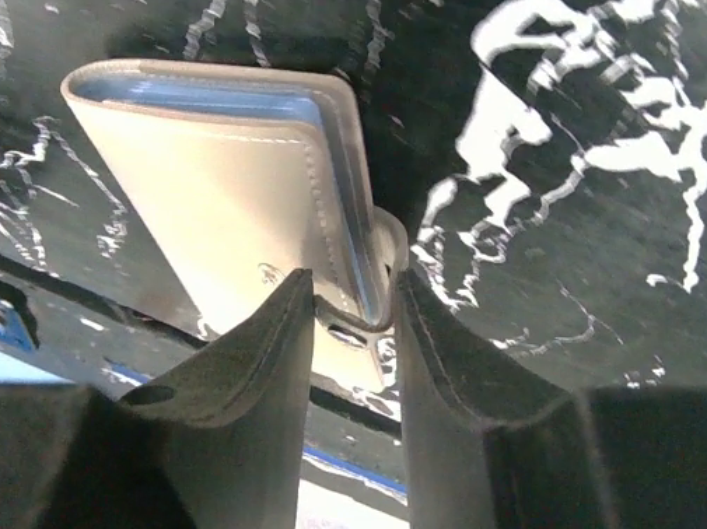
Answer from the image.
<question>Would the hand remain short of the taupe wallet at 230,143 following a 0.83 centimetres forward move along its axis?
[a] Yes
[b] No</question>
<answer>a</answer>
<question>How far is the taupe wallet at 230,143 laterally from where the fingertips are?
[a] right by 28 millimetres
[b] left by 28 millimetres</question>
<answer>b</answer>
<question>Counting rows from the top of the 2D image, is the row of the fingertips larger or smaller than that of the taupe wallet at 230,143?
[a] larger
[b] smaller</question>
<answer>a</answer>
